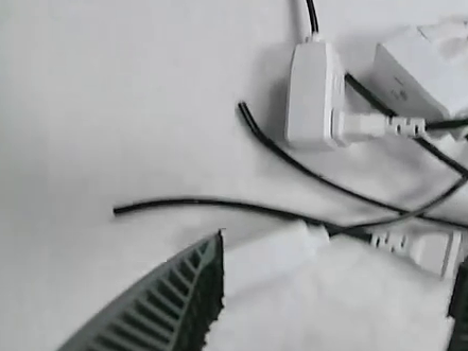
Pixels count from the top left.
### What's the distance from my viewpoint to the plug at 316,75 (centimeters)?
The plug at 316,75 sits 20.1 centimeters from the camera.

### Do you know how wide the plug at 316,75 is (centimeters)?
The estimated width of the plug at 316,75 is 2.4 centimeters.

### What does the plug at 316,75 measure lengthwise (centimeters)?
The longest measurement of the plug at 316,75 is around 4.8 centimeters.

